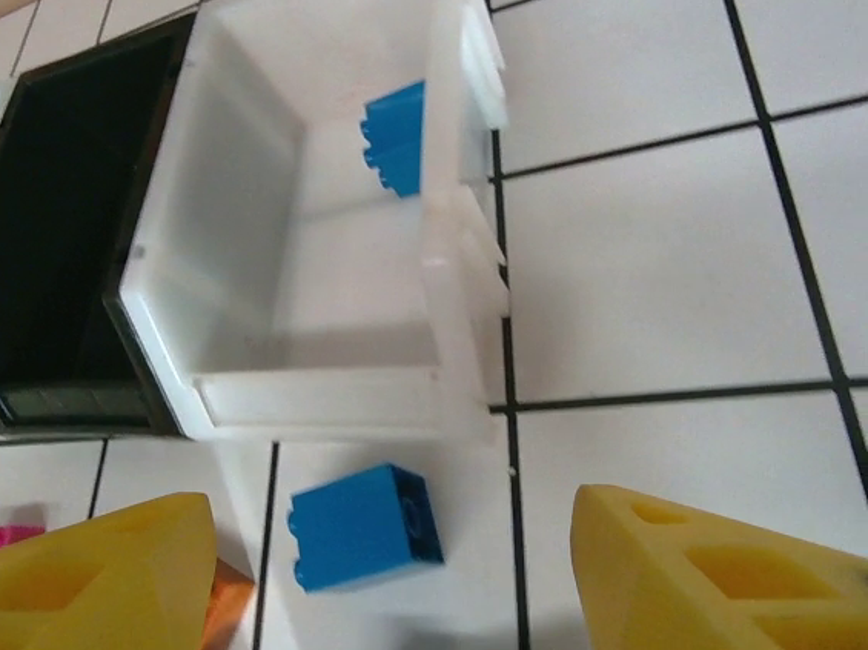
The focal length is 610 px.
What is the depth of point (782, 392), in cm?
18.6
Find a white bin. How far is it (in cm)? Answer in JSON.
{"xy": [303, 303], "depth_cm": 27.6}
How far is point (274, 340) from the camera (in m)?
0.273
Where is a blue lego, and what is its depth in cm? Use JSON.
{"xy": [361, 526], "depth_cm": 19.2}
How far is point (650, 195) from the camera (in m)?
0.229
